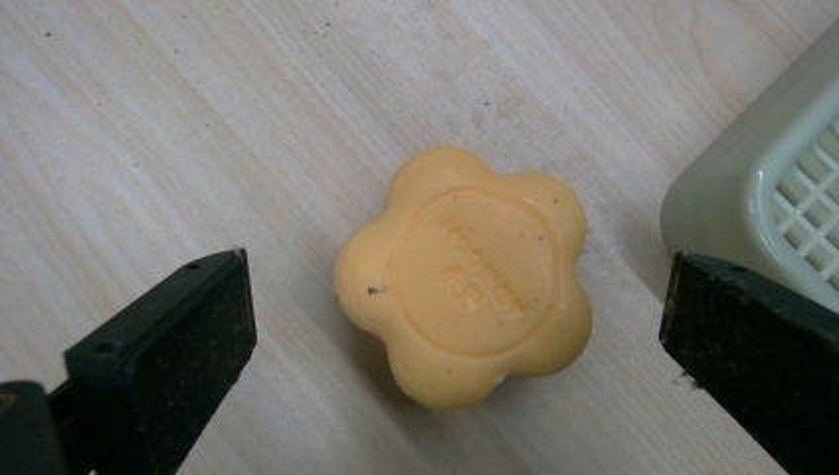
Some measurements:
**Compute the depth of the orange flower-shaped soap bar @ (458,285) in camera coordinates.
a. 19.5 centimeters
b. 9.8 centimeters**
b. 9.8 centimeters

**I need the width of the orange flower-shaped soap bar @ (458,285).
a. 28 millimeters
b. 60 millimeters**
b. 60 millimeters

